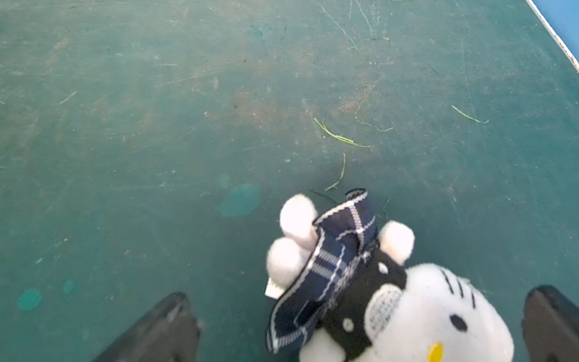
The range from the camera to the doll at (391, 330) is 0.125 m.
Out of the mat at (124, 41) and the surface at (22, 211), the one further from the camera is the mat at (124, 41).
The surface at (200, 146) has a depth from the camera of 0.201 m.
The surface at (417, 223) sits 0.180 m from the camera.
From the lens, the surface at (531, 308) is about 0.083 m away.
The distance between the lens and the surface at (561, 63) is 0.229 m.
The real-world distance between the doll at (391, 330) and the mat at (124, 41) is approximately 0.222 m.
